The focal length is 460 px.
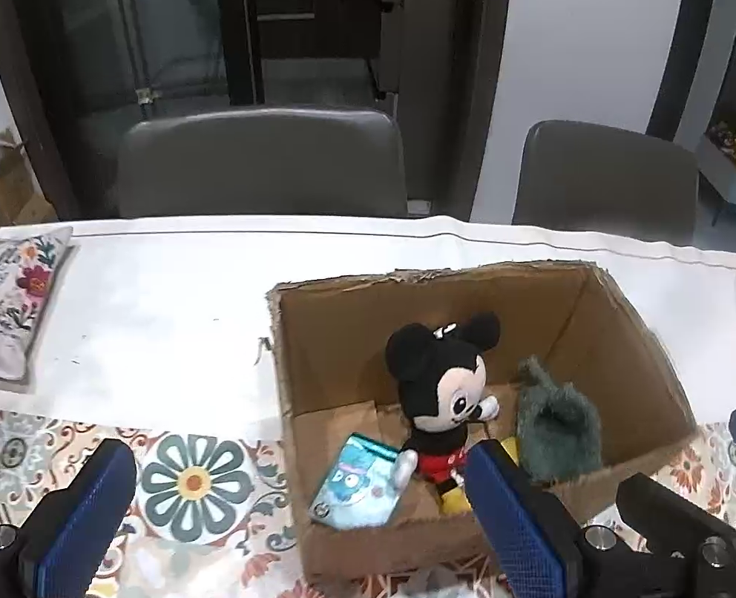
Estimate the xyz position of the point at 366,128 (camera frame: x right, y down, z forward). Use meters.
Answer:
(0.003, -0.208, 0.533)

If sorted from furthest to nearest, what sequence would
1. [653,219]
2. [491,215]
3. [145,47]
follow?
1. [491,215]
2. [145,47]
3. [653,219]

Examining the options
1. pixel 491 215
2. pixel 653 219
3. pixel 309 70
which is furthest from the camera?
pixel 309 70

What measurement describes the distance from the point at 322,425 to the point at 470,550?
155mm

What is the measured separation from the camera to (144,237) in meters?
0.52

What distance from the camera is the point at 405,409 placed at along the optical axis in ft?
0.97

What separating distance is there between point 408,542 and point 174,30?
58.30 inches

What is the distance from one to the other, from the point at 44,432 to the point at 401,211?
48.2cm

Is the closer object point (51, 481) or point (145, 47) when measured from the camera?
point (51, 481)

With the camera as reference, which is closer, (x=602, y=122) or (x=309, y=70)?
(x=602, y=122)

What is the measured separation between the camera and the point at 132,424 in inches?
13.77

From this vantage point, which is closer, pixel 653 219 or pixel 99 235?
pixel 99 235

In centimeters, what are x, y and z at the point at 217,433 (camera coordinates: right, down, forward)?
(-12.4, 11.3, 35.5)

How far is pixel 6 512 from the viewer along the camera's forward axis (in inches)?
10.64

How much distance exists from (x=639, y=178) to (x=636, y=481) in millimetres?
647

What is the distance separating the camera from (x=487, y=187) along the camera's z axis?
1505 mm

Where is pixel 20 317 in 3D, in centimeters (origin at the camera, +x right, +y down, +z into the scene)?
(-35.6, 1.5, 37.2)

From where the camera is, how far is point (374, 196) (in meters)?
0.57

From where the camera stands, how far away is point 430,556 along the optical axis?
247mm

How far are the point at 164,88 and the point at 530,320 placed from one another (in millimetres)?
1438

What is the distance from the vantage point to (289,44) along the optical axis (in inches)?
111.10

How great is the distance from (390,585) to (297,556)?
0.237ft

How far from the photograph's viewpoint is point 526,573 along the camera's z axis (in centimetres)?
7.8
